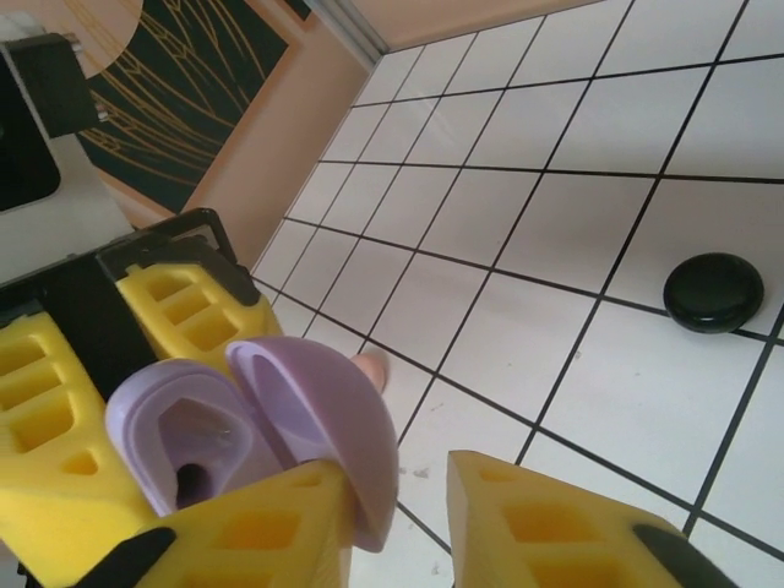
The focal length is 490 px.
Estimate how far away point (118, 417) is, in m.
0.078
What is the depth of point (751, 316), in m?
0.262
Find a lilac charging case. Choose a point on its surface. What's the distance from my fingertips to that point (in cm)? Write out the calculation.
Where the fingertips would meet: pixel (402, 477), depth ≈ 9.3 cm
Lilac charging case: pixel (197, 435), depth ≈ 8.6 cm
Ahead = object depth - fingertip depth = 8.6 - 9.3 = -0.7 cm
Right of the fingertips ≈ -3.7 cm
Down from the fingertips ≈ -1.0 cm
Straight-line distance = √(ahead² + right² + down²) = √((-0.7)² + (-3.7)² + (-1.0)²) = 3.9 cm
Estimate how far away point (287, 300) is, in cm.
60.5
